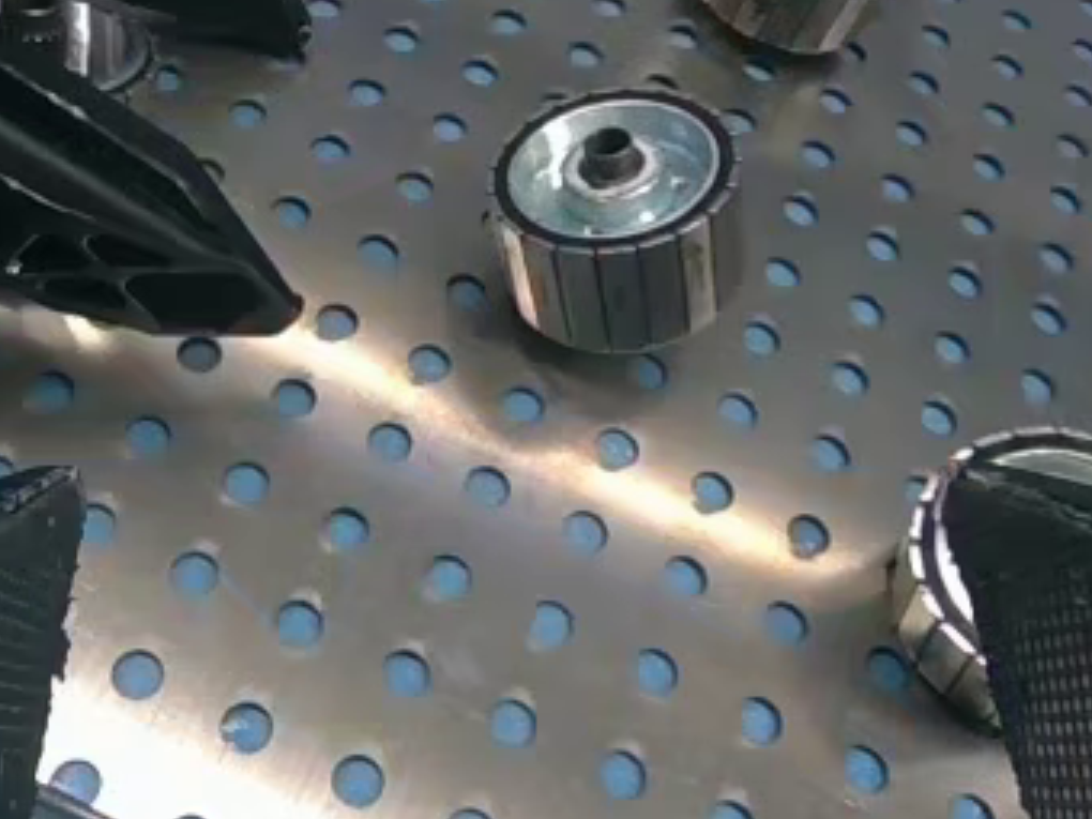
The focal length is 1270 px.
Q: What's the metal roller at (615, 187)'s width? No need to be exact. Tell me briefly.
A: Somewhere near 3 centimeters.
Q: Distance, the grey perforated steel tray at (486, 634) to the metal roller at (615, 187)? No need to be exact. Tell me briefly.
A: About 7 centimeters apart.
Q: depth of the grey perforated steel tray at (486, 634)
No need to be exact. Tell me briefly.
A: Depth: 18 centimeters.
